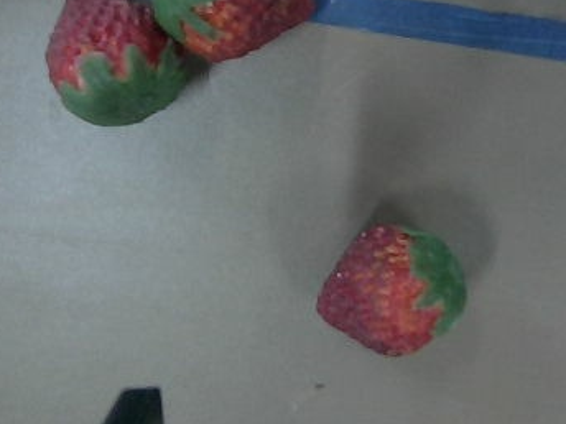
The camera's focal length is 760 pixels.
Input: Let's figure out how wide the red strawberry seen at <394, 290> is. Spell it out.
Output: three centimetres
